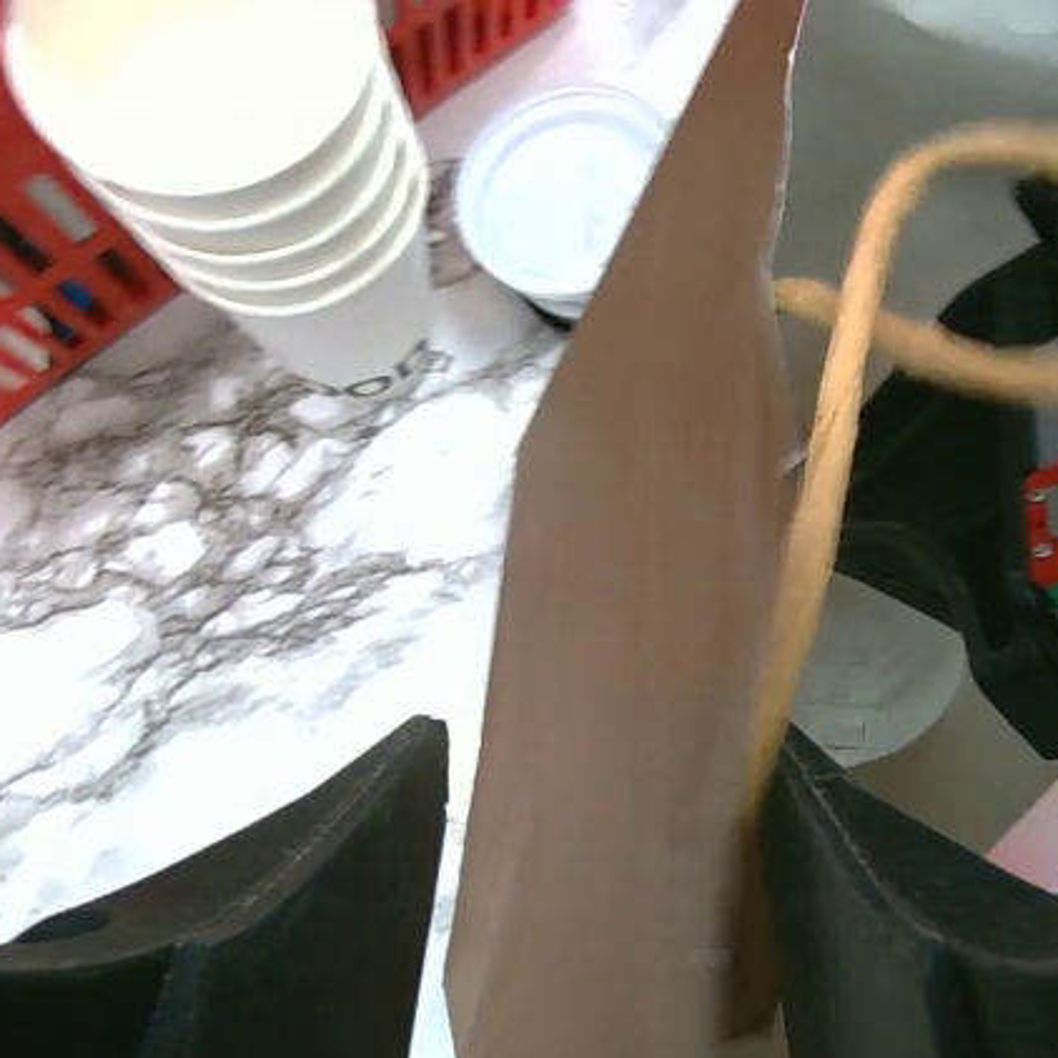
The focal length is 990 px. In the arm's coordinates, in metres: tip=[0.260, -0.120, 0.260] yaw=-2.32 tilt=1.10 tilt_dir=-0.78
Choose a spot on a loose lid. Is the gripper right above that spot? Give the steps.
Loose lid: at (562, 189)
Where the gripper would land: (590, 799)
Gap right in the picture: about -0.013 m
Gap up in the picture: about 0.238 m
Picture right, in the arm's axes = (cos(yaw), sin(yaw)) = (cos(-2.32), sin(-2.32)) = (-0.681, -0.732)
Picture up, in the arm's axes = (-sin(yaw), cos(yaw)) = (0.732, -0.681)
Move = gap right * picture right + gap up * picture up = -0.013 * (-0.681, -0.732) + 0.238 * (0.732, -0.681) = (0.183, -0.153) m
New position = tip + move = (0.260, -0.120) + (0.183, -0.153) = (0.443, -0.273) m
Distance to move = sqrt(0.183^2 + (-0.153)^2) = 0.239 m
Lined up (within 0.02 m)? 0.239 >= 0.02, so no
